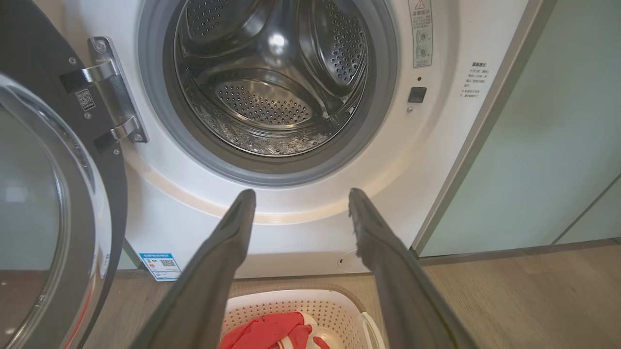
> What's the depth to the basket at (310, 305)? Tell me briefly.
The basket at (310, 305) sits about 48.1 centimeters away.
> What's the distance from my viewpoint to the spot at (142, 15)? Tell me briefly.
About 25.9 centimeters.
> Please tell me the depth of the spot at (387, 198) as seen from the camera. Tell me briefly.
About 44.4 centimeters.
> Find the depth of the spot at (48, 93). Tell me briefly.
It's about 21.4 centimeters away.
